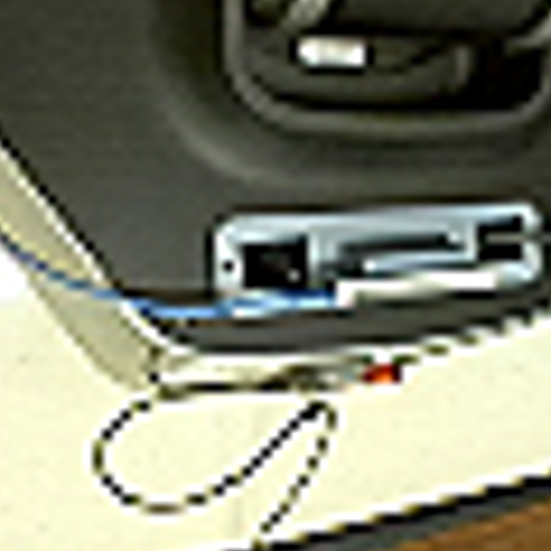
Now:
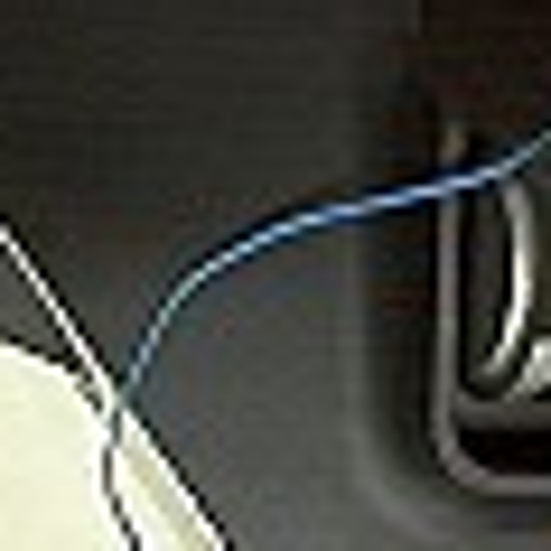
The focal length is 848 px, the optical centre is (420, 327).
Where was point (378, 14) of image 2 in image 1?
out of view
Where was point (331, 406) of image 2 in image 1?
[120, 28]
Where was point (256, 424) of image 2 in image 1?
[42, 41]
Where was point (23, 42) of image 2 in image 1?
out of view
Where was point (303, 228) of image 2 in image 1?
out of view
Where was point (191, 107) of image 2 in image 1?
out of view
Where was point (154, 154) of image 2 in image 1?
out of view
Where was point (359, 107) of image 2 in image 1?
out of view
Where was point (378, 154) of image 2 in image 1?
out of view
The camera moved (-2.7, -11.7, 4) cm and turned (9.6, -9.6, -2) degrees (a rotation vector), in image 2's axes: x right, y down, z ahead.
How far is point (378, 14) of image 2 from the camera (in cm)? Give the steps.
Match in image 1: out of view, so can't triangulate
Estimated depth ≈ 42.6 cm
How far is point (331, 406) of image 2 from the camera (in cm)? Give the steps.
Match in image 1: (120, 28)
Lens distortion: small
Corrected for the turn = (120, 28) rotated by (-9.6, 9.6, 2) degrees = (289, 182)
Shift in y = 182 − 406 = -224 px
Pixels from centre = 182 − 327 = -145 px
Depth = (focal length × move down − pixels from centre × move ahead) ÷ shift = (848 × (-11.7) − (-145) × 4) ÷ (-224) = (-9921.6 − (-580)) ÷ (-224) = -9341.6 ÷ (-224) = 41.7 cm
